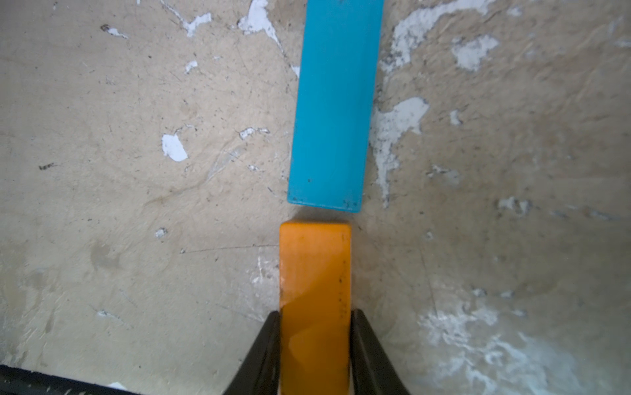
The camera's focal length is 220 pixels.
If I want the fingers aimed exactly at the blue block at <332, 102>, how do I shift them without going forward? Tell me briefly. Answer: 0.7cm right and 8.0cm up, then it's aligned.
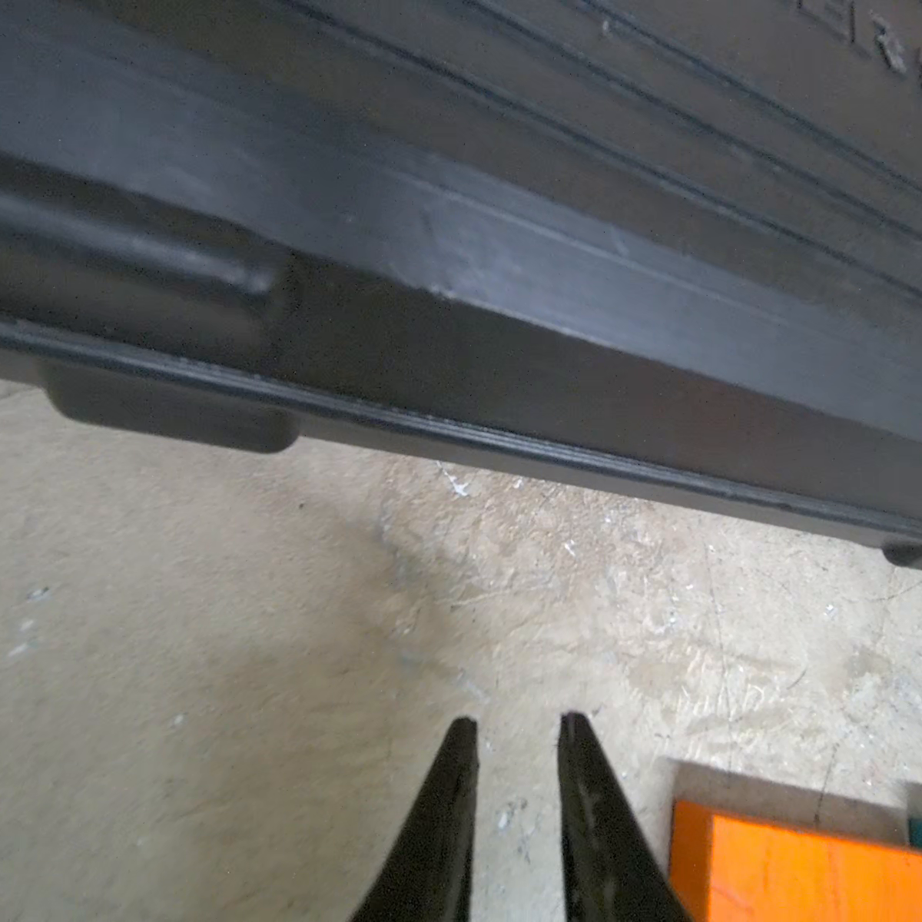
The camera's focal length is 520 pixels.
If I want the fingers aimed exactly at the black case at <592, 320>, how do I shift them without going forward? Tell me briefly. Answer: 1.0cm right and 6.9cm up, then it's aligned.
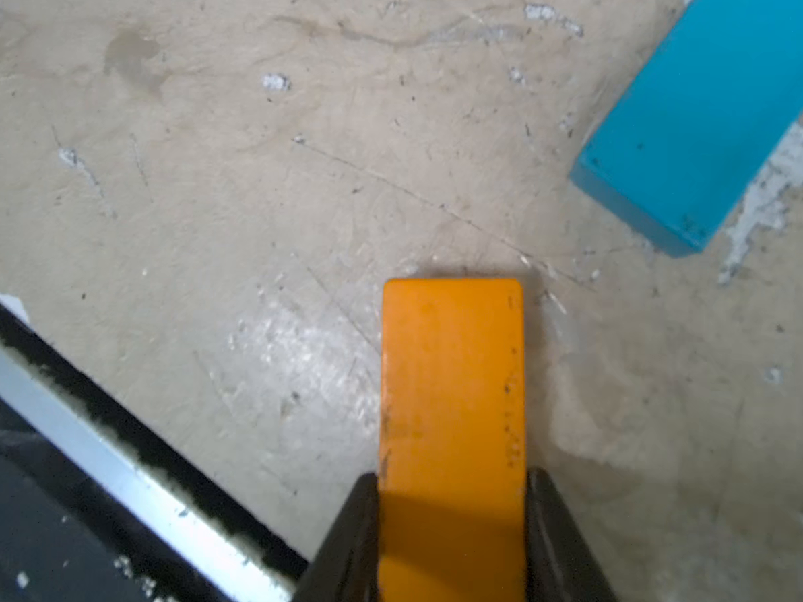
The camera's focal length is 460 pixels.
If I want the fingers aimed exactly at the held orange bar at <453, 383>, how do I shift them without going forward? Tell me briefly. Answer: 0.1cm right and 2.5cm up, then it's aligned.
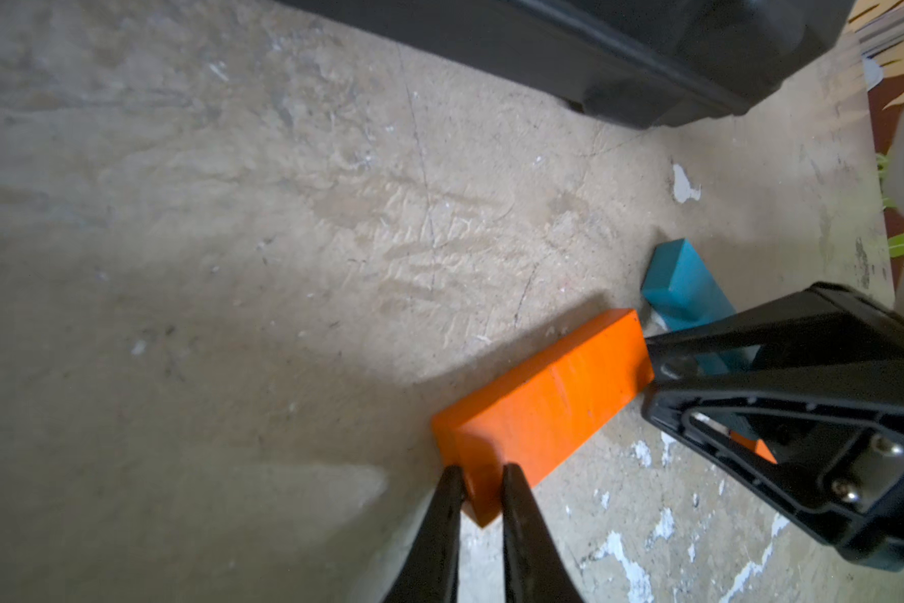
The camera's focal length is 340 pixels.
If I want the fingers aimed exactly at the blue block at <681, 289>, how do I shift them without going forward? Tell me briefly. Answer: 8.9cm right and 1.9cm up, then it's aligned.
